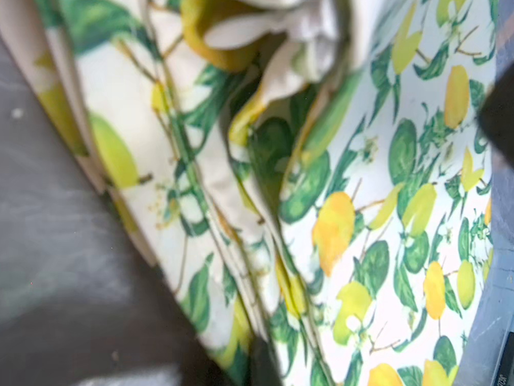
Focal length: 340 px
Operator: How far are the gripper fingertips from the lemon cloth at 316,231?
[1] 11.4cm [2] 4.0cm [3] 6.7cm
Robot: [2]
